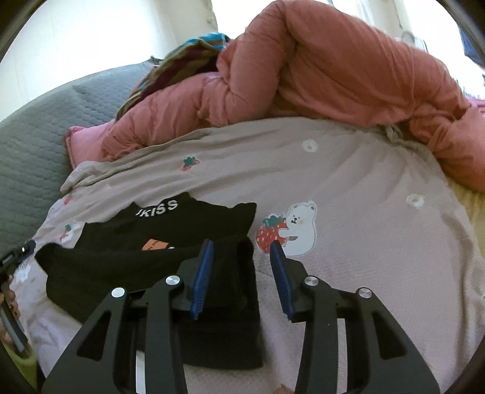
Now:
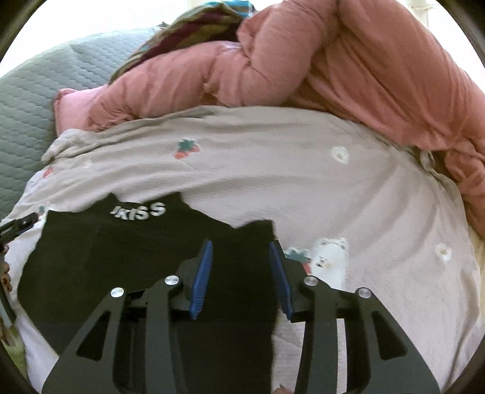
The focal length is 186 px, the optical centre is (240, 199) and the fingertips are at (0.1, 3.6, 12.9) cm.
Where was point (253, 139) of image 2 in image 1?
[242, 148]
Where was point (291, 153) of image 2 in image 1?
[271, 153]
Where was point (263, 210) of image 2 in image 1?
[251, 193]
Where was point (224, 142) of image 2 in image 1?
[219, 154]
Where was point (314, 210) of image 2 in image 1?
[288, 187]
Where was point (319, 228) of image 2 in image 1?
[294, 199]
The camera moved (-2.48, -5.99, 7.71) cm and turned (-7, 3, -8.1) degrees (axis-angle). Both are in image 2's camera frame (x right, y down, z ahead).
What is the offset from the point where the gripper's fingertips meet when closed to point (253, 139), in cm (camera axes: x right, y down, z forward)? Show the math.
In image 1: (242, 148)
Lens distortion: small
Without the rotation = (242, 148) rotated by (7, -3, 8.1) degrees = (241, 123)
Shift in y = 123 - 139 = -16 px
Pixels from centre = 123 - 199 = -76 px
Depth = (focal length × move down - pixels from centre × move ahead) / shift = (186 × (-5.99) - (-76) × 7.71) / (-16) = (-1114.14 - (-585.96)) / (-16) = -528.18 / (-16) = 33.0 cm
Right of the camera ≈ 2.3 cm
Down from the camera ≈ -11.0 cm
Offset = (right, down, depth) - fingertips = (2.3, -11.0, 33.0) - (0.1, 3.6, 12.9) = (2.2, -14.6, 20.1) cm
Between the fingers? no
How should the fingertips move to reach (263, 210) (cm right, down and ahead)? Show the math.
In image 1: (251, 193)
Lens distortion: small
Without the rotation = (251, 193) rotated by (7, -3, 8.1) degrees = (244, 171)
Shift in y = 171 - 210 = -39 px
Pixels from centre = 171 - 199 = -28 px
Depth = (focal length × move down - pixels from centre × move ahead) / shift = (186 × (-5.99) - (-28) × 7.71) / (-39) = (-1114.14 - (-215.88)) / (-39) = -898.26 / (-39) = 23.0 cm
Right of the camera = (x - centre x) × depth / focal length = (263 - 240) × 23.0 / 186 = 2.8 cm
Down from the camera = (y - centre y) × depth / focal length = (210 - 199) × 23.0 / 186 = 1.4 cm
Offset = (right, down, depth) - fingertips = (2.8, 1.4, 23.0) - (0.1, 3.6, 12.9) = (2.7, -2.2, 10.1) cm
Between the fingers? no
